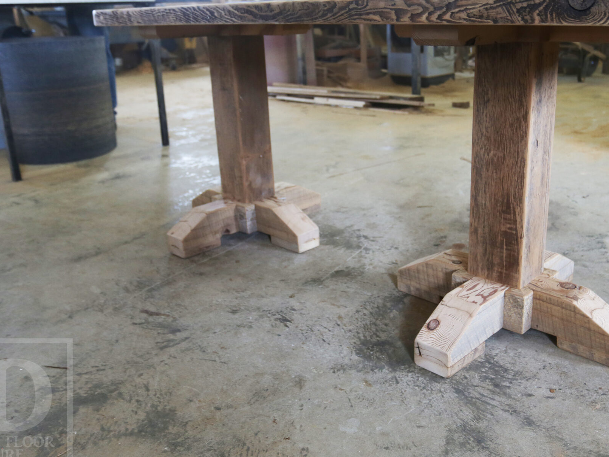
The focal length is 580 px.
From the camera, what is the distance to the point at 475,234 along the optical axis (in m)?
1.43

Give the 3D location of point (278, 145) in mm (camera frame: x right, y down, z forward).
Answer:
(-153, -497, 3490)

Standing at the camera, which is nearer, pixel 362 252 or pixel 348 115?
pixel 362 252

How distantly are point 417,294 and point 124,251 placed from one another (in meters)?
1.04

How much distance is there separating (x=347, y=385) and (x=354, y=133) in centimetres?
261

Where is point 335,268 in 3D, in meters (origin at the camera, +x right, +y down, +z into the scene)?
(0.10, 0.13, 1.88)

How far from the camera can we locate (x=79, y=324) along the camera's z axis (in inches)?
64.9

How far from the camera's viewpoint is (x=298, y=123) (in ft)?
13.5

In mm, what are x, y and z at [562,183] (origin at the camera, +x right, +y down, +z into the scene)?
(1189, -204, 2549)

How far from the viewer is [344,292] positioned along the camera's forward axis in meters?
1.71

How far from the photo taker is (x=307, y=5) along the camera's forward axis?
123cm

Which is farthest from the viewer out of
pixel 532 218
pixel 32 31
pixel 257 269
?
pixel 32 31

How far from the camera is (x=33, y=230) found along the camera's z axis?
7.71 ft

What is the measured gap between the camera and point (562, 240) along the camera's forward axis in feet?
6.43

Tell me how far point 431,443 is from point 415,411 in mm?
95

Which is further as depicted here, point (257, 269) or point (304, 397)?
point (257, 269)

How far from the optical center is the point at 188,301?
1.74 meters

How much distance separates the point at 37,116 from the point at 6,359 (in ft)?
6.39

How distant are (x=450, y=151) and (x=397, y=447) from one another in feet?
7.58

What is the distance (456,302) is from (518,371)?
0.21 meters

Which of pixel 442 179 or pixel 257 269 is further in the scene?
pixel 442 179

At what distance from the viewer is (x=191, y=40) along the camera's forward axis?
26.7 feet

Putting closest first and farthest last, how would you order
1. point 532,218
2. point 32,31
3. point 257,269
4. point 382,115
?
point 532,218 < point 257,269 < point 32,31 < point 382,115
